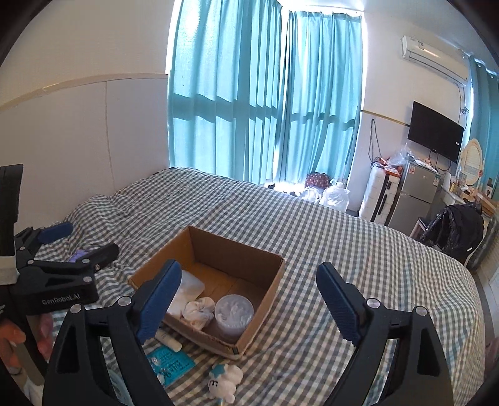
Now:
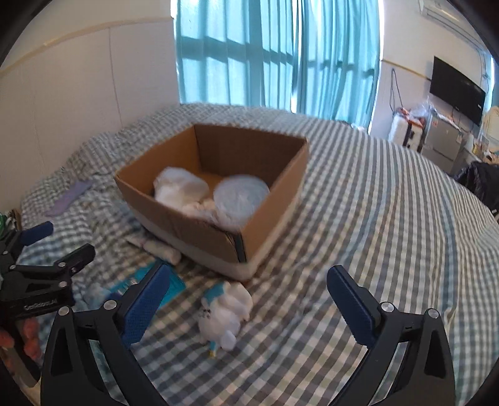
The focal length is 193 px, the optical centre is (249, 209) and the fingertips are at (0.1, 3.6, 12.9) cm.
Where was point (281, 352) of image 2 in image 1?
[263, 402]
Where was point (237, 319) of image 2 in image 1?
[234, 385]
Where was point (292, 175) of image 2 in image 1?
[271, 292]
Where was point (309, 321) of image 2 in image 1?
[280, 384]
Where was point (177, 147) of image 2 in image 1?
[175, 249]
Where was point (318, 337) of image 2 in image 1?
[286, 393]
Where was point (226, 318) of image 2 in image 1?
[228, 386]
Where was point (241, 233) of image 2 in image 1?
[236, 346]
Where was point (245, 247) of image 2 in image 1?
[239, 349]
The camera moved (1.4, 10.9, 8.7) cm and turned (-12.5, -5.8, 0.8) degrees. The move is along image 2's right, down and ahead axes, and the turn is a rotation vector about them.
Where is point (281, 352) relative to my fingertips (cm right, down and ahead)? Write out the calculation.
In image 1: (263, 402)
Lens distortion: too large to triangulate
Depth by eye ≈ 14.1 cm
Right of the camera ≈ 3.0 cm
Down from the camera ≈ 13.2 cm
Offset = (right, down, depth) − fingertips = (3.0, 13.2, 14.1) − (0.1, 3.6, 12.9) = (2.9, 9.6, 1.2) cm
Between the fingers? no
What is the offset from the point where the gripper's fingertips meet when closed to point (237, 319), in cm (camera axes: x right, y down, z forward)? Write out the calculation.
In image 1: (234, 385)
Lens distortion: too large to triangulate
Depth by eye ≈ 16.3 cm
Right of the camera ≈ -1.2 cm
Down from the camera ≈ 10.6 cm
Offset = (right, down, depth) − fingertips = (-1.2, 10.6, 16.3) − (0.1, 3.6, 12.9) = (-1.3, 7.0, 3.4) cm
Between the fingers? no
